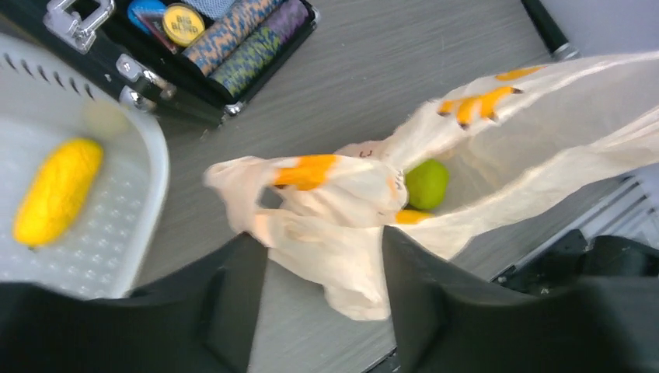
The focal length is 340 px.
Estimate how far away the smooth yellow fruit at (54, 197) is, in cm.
34.3
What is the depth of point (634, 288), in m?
0.03
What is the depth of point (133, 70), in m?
0.21
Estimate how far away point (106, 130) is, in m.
0.35
